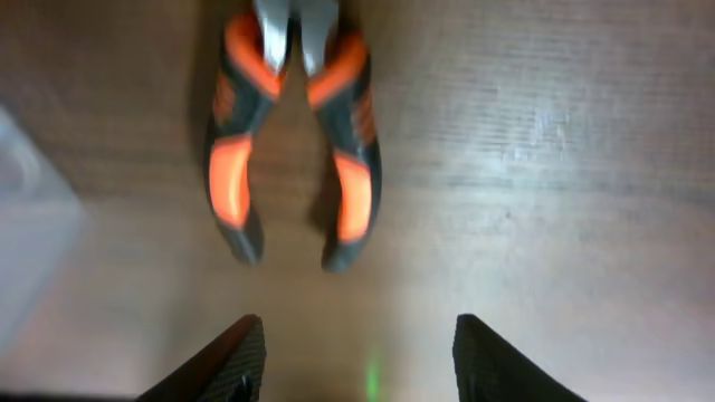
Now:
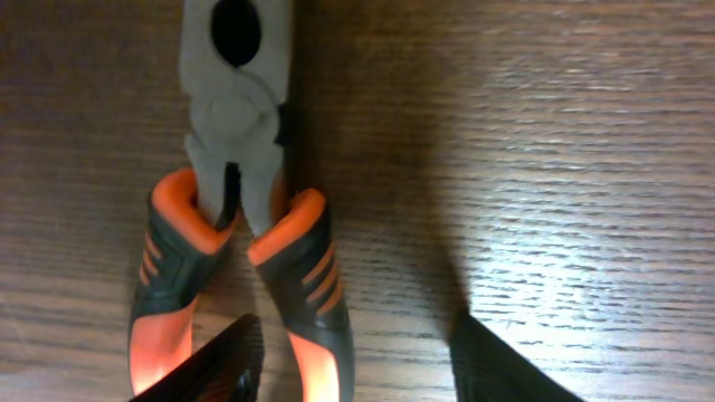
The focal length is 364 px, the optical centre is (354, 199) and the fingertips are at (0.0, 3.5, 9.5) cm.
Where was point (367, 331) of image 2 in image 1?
[389, 161]
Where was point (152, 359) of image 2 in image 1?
[229, 180]
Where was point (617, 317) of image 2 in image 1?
[586, 147]
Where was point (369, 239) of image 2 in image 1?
[397, 82]
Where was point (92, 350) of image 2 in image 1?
[162, 182]
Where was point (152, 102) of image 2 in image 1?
out of view
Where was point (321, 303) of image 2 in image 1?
[363, 137]
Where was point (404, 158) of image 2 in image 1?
[434, 8]
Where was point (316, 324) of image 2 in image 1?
[360, 150]
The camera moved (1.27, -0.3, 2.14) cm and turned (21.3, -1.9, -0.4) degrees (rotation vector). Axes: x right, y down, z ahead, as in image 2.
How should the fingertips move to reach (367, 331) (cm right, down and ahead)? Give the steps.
In image 1: (389, 161)
Lens distortion: small
Corrected for the turn = (389, 161) rotated by (-21.3, 1.9, 0.4) degrees = (402, 299)
Shift in x = 402 - 367 = 35 px
Pixels from centre = 402 - 354 = 48 px
Depth = (focal length * move right - pixels from centre * move ahead) / shift = (364 * 1.27 - 48 * 2.14) / 35 = (462.28 - 102.72) / 35 = 359.56 / 35 = 10.3 cm
Right of the camera = (x - centre x) * depth / focal length = (367 - 354) * 10.3 / 364 = 0.4 cm
Down from the camera = (y - centre y) * depth / focal length = (331 - 199) * 10.3 / 364 = 3.7 cm
From the fingertips = (right, down, depth) - fingertips = (0.4, 3.7, 10.3) - (0.0, 3.5, 9.5) = (0.4, 0.2, 0.8) cm
Between the fingers? maybe
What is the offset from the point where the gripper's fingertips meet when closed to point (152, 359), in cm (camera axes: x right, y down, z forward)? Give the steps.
In image 1: (229, 180)
Lens distortion: small
Corrected for the turn = (229, 180) rotated by (-21.3, 1.9, 0.4) degrees = (236, 318)
Shift in x = 236 - 152 = 84 px
Pixels from centre = 236 - 354 = -118 px
Depth = (focal length * move right - pixels from centre * move ahead) / shift = (364 * 1.27 - (-118) * 2.14) / 84 = (462.28 - (-252.52)) / 84 = 714.8 / 84 = 8.5 cm
Right of the camera = (x - centre x) * depth / focal length = (152 - 354) * 8.5 / 364 = -4.7 cm
Down from the camera = (y - centre y) * depth / focal length = (359 - 199) * 8.5 / 364 = 3.7 cm
From the fingertips = (right, down, depth) - fingertips = (-4.7, 3.7, 8.5) - (0.0, 3.5, 9.5) = (-4.7, 0.2, -1.0) cm
Between the fingers? maybe
